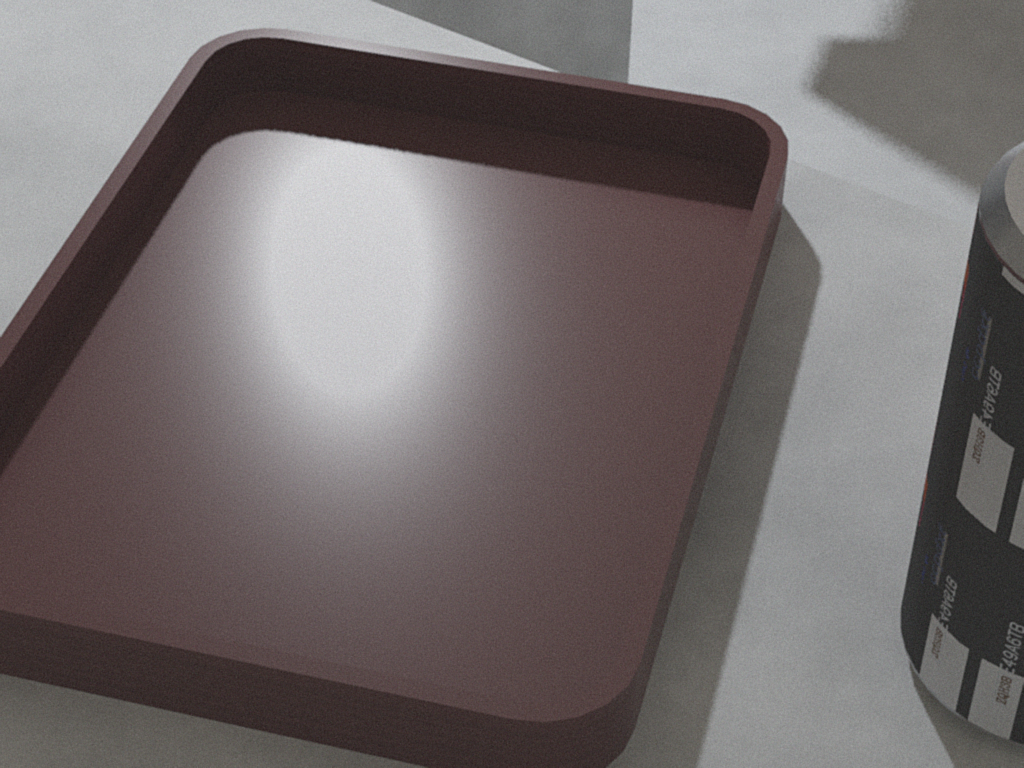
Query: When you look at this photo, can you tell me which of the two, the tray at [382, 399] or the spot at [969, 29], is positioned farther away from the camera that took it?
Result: spot at [969, 29]
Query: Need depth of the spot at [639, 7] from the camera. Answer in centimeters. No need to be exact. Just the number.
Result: 102
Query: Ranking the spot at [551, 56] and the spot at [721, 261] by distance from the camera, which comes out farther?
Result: spot at [551, 56]
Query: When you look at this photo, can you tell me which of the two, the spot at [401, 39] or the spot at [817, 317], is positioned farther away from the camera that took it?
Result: spot at [401, 39]
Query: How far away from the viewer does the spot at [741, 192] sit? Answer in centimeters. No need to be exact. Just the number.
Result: 61
